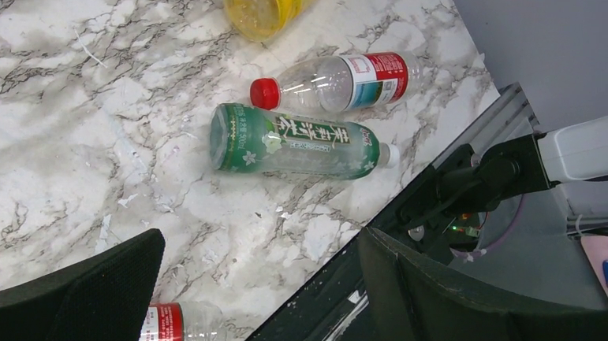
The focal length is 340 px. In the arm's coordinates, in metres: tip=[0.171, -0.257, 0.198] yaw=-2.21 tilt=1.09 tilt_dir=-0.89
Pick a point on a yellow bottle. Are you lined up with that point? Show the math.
Yellow bottle: pixel (260, 16)
Going straight down, the gripper lands at: (177, 242)
Gap right in the picture ≈ 0.065 m
Gap up in the picture ≈ 0.225 m
Picture right, in the arm's axes = (cos(yaw), sin(yaw)) = (cos(-2.21), sin(-2.21)) = (-0.597, -0.803)
Picture up, in the arm's axes = (-sin(yaw), cos(yaw)) = (0.803, -0.597)
Move = gap right * picture right + gap up * picture up = 0.065 * (-0.597, -0.803) + 0.225 * (0.803, -0.597) = (0.142, -0.187) m
Goal = tip + move = (0.171, -0.257) + (0.142, -0.187) = (0.313, -0.444) m
Distance to move = sqrt(0.142^2 + (-0.187)^2) = 0.235 m
Lined up (within 0.02 m)? 0.235 >= 0.02, so no
